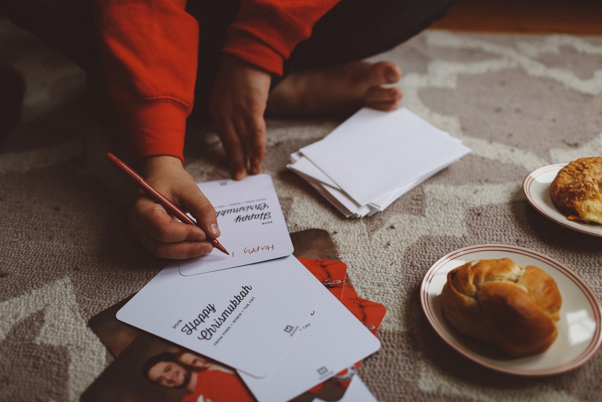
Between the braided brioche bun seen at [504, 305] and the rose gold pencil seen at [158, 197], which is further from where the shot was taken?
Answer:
The rose gold pencil sits farther back.
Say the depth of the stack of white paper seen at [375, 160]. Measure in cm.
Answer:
Around 65.9 cm.
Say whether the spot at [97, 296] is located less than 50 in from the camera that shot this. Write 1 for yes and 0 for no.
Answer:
1
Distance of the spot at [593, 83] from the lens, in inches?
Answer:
I'd say 32.1 in.
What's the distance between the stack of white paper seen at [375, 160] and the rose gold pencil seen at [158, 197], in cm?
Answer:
Straight line: 28.0 cm.
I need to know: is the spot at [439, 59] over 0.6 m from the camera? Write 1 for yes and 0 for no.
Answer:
1
